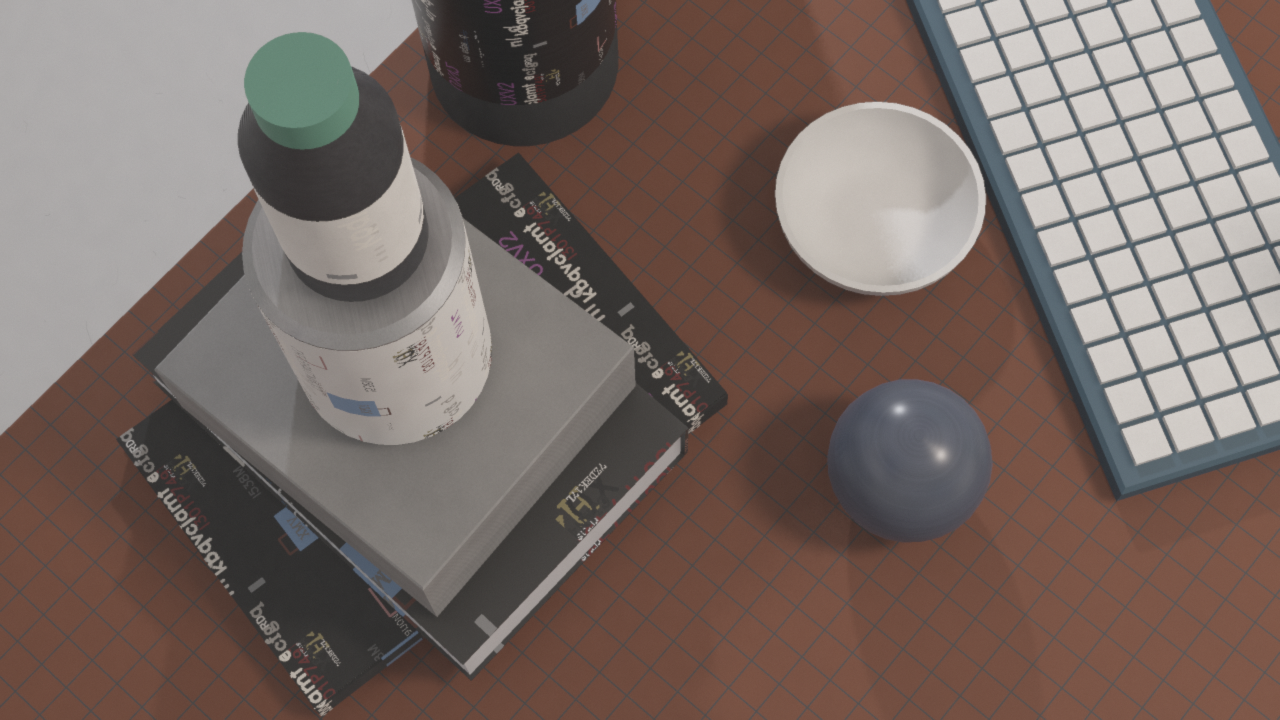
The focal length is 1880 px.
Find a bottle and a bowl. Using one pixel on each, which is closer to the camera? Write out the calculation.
Bottle: at (331, 169), depth ≈ 53.3 cm
Bowl: at (880, 198), depth ≈ 84.1 cm
Depths: 53.3 < 84.1
Closer: bottle
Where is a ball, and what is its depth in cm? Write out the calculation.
Position in the image: (909, 460)
Edge pixels: (873, 388), (946, 533)
Apparent size = √((946 − 873)² + (533 − 388)²) = 162 px
Physical size ≈ 6.5 cm
Distance = focal length × physical size / apparent size = 1880 × 6.5 / 162 = 75.4 cm
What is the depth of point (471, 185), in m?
0.850
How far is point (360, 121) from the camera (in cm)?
53.3
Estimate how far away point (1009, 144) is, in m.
0.835
